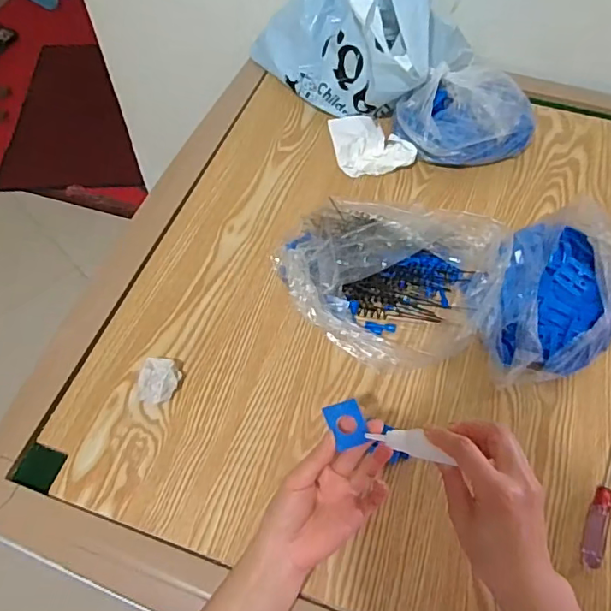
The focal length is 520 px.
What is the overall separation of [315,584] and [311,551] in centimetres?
7.1

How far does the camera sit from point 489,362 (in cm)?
60.2

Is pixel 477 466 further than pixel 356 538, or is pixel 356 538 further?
pixel 356 538

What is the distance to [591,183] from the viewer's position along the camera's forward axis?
0.768m

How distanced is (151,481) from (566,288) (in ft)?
1.722

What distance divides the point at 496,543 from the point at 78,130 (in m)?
2.204

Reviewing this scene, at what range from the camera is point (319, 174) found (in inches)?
30.18

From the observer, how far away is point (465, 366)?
60.4 centimetres

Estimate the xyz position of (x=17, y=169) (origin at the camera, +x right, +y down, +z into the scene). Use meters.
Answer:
(-1.051, -0.495, 1.902)

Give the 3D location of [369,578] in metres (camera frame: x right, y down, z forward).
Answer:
(0.061, 0.260, 0.495)

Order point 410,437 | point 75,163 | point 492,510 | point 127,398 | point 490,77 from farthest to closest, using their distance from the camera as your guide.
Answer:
1. point 75,163
2. point 490,77
3. point 127,398
4. point 410,437
5. point 492,510

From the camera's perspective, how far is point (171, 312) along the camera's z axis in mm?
642

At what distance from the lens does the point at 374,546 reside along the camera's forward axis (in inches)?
20.03

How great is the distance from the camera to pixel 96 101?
88.35 inches

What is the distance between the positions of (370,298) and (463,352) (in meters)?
0.128

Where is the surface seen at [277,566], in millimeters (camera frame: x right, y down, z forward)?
(-23, 215, 430)

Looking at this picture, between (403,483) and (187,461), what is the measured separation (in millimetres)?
226

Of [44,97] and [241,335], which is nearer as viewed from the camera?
[241,335]

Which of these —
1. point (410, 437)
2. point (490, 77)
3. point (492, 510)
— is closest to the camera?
point (492, 510)

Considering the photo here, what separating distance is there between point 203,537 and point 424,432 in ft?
0.812

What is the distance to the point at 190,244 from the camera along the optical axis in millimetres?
701

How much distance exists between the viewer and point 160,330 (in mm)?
628

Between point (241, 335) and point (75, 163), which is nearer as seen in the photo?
point (241, 335)
